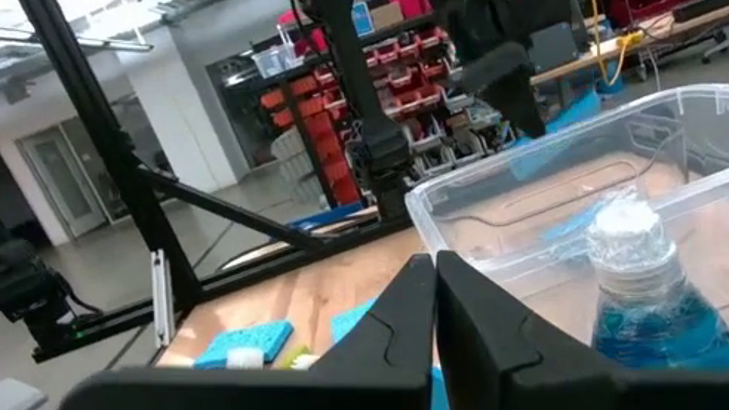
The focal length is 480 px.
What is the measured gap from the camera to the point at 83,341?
0.806 meters

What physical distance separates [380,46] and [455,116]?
1.623ft

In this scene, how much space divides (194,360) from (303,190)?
8.000 ft

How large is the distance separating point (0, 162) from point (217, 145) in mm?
2041

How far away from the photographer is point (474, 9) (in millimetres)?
421

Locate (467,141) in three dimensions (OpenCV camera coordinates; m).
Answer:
(0.519, -0.320, 2.388)

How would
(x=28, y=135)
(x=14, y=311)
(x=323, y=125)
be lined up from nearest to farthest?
(x=14, y=311) → (x=323, y=125) → (x=28, y=135)

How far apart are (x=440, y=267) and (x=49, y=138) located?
18.751ft

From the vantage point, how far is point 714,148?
36.7 cm

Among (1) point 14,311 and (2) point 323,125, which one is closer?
(1) point 14,311

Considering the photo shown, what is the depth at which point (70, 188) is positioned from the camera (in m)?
4.967

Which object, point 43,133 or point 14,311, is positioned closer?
point 14,311

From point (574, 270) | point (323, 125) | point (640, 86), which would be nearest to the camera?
point (574, 270)

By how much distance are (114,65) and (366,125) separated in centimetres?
495.0

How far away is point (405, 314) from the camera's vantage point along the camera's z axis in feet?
0.242

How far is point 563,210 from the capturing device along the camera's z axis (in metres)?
0.411

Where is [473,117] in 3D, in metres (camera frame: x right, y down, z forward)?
(0.532, -0.425, 2.306)

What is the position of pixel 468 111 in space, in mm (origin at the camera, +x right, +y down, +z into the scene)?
(509, -454, 2303)

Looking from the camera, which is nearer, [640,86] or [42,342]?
[42,342]

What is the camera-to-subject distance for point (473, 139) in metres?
2.387

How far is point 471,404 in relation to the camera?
75 millimetres

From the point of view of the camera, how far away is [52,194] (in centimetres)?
494.3

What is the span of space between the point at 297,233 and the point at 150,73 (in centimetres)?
476.4
